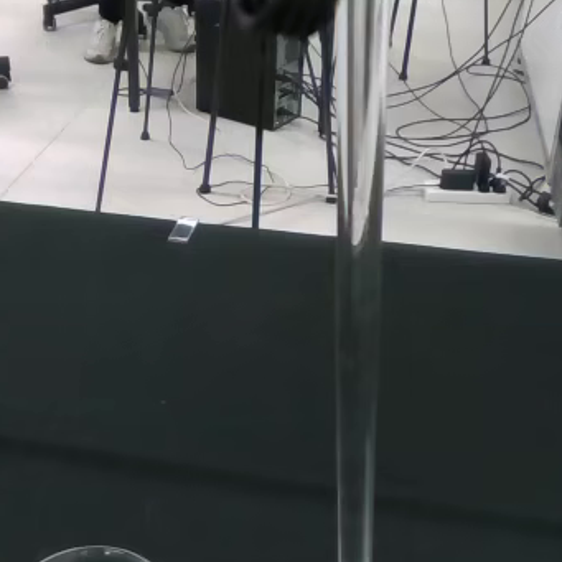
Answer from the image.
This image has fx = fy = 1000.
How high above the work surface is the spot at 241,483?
It's 0.0 centimetres up.
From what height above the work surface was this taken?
It's 41.7 centimetres up.
